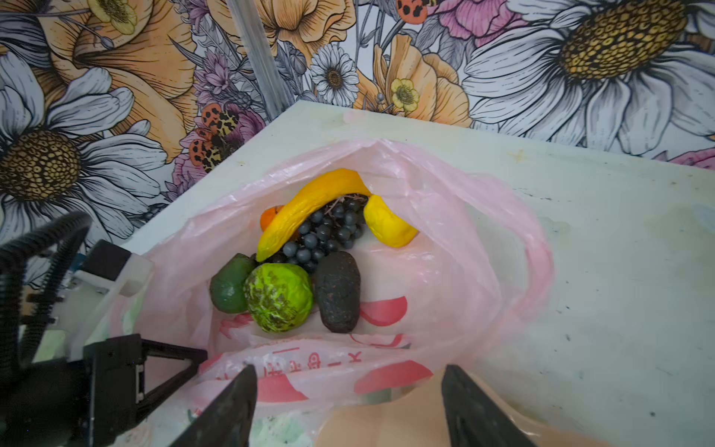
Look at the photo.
The horizontal direction the peach scalloped dish at <387, 425> must move in the image to reach the green fruit at <228, 284> is left.
Horizontally, the gripper falls on this side of the dark avocado at <338, 296> in the photo: right
from the camera's view, the yellow lemon at <387, 226> is, relative to the lime-green ball at <279, 297>, on the right.
The dark avocado at <338, 296> is the target; the vertical direction the yellow banana at <309, 203> needs to travel in the image is down.
the depth move for the yellow banana at <309, 203> to reach the peach scalloped dish at <387, 425>, relative to the camera, is closer
The way the peach scalloped dish at <387, 425> must go, vertically in the frame, to land at the yellow banana at <309, 203> is up.
Side of the gripper the yellow banana at <309, 203> is on (as seen in the image): left
Pushing the peach scalloped dish at <387, 425> to the yellow lemon at <387, 226> moves it, in depth from the camera, farther
